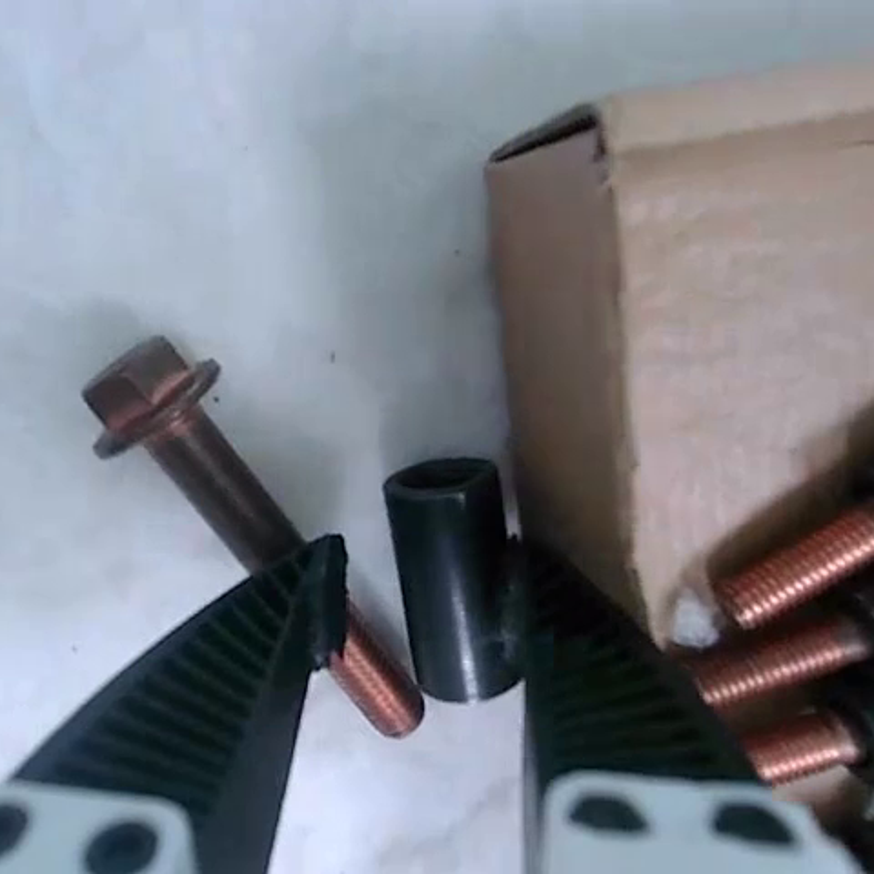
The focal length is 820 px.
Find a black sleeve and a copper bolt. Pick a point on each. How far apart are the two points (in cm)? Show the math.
Black sleeve: at (452, 579), depth ≈ 13.8 cm
Copper bolt: at (235, 494), depth ≈ 13.5 cm
Gap across the image ≈ 3.9 cm
Depth gap = 13.8 - 13.5 = 0.3 cm
Total distance = √(gap across the image² + depth gap²) = √(3.9² + 0.3²) = 3.9 cm
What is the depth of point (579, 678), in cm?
9.9
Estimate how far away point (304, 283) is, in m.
0.134
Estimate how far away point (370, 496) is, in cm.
14.8
